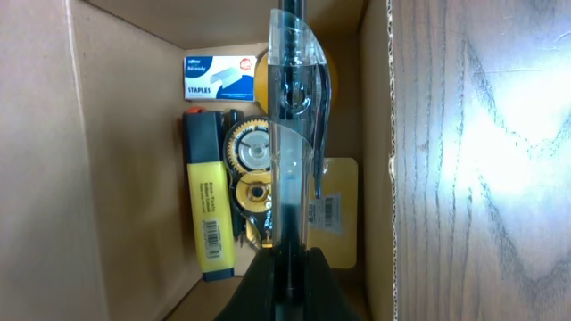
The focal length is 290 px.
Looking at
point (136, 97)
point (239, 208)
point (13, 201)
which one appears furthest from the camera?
point (239, 208)

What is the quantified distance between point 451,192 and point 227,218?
0.156 metres

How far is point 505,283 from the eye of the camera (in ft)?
0.662

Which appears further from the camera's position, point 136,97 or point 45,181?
point 136,97

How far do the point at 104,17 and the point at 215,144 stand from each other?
0.296 ft

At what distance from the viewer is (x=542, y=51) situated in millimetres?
182

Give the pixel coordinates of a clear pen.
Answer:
(293,80)

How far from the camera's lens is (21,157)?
0.113 metres

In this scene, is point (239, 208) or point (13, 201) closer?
point (13, 201)

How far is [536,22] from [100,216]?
0.278 meters

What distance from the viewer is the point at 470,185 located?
198 millimetres

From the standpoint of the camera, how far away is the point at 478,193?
0.650ft

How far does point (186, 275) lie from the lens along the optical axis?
0.211 meters

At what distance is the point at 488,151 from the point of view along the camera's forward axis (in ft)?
0.637

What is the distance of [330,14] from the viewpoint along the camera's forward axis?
6.68 inches

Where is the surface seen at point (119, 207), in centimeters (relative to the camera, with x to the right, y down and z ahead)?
(-9.0, 2.5, 15.4)

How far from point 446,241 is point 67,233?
0.744ft

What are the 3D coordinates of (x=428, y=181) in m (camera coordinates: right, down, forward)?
(0.099, 0.014, 0.203)
